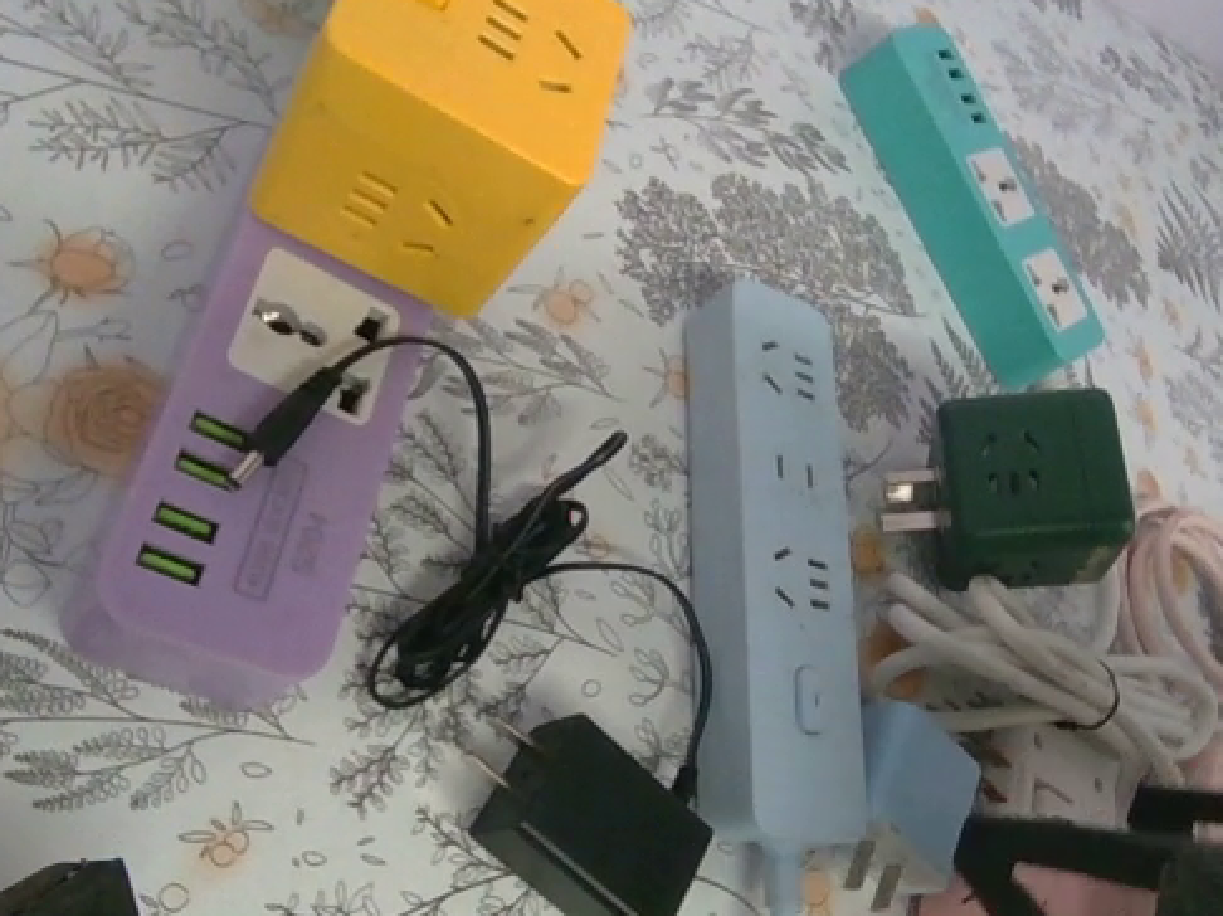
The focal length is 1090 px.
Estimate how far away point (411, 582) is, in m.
0.279
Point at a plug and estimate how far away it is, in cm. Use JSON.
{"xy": [1017, 499], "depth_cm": 35.6}
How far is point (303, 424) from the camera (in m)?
0.234
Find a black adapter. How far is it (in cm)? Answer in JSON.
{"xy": [595, 834], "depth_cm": 25.7}
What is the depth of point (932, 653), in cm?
34.2
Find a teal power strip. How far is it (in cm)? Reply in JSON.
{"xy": [922, 109], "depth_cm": 45.1}
